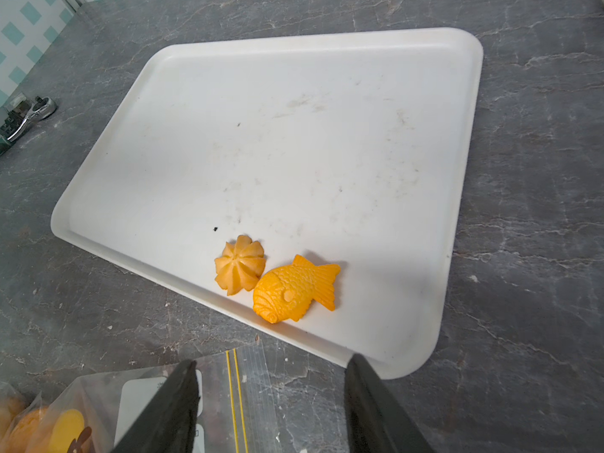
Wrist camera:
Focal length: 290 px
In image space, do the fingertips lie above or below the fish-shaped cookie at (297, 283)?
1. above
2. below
2. below
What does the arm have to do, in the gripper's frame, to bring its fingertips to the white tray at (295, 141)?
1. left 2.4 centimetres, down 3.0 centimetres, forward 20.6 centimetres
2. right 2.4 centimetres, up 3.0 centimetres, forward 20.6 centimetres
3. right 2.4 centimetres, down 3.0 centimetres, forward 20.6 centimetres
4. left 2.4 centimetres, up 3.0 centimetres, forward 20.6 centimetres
2. right 2.4 centimetres, up 3.0 centimetres, forward 20.6 centimetres
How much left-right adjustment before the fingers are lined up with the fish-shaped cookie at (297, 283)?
Right 2.0 centimetres
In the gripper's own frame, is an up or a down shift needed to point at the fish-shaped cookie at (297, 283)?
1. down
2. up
1. down
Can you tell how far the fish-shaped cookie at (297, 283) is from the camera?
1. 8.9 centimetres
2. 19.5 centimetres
2. 19.5 centimetres
